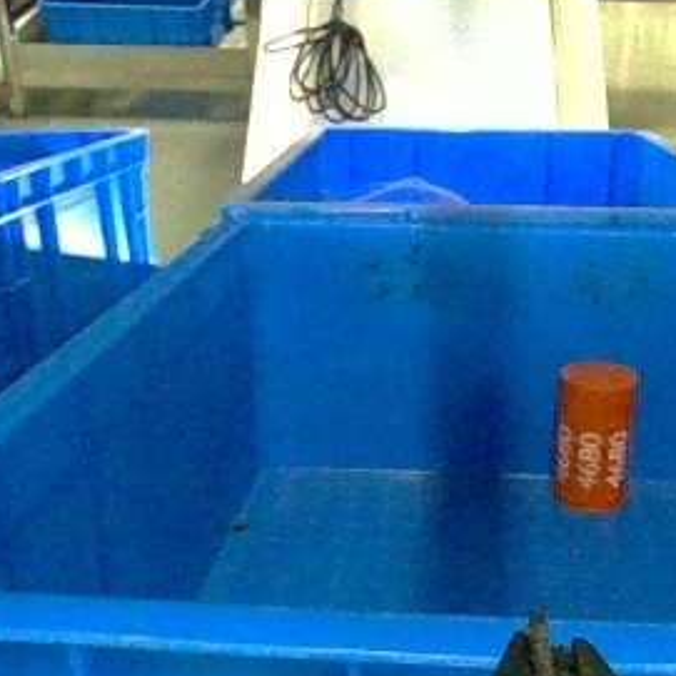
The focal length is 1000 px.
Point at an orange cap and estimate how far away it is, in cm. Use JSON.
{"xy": [594, 390], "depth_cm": 55.7}
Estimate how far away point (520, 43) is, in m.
1.312
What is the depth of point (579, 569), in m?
0.534
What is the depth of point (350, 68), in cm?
129.9
